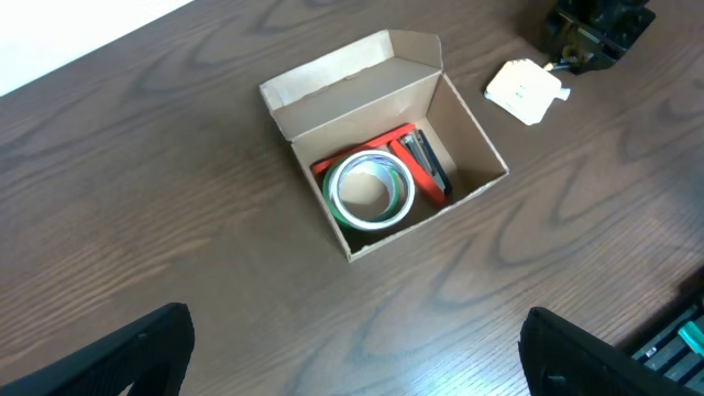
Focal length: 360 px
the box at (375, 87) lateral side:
right
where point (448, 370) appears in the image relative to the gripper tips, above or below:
below
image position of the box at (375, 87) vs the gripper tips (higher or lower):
higher
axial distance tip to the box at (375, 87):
14.7 in
